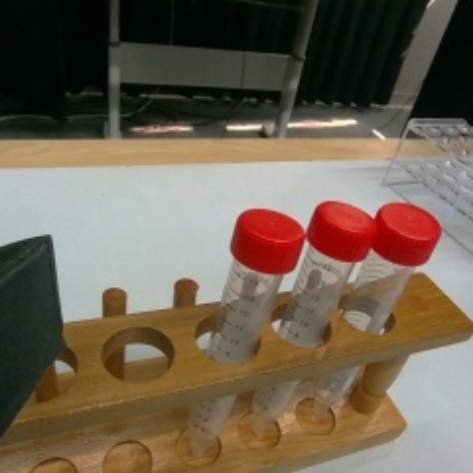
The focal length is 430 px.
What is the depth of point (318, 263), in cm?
13.8
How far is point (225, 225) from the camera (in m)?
0.351
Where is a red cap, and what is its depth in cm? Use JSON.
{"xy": [267, 239], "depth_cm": 11.8}
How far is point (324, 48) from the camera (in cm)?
226.0
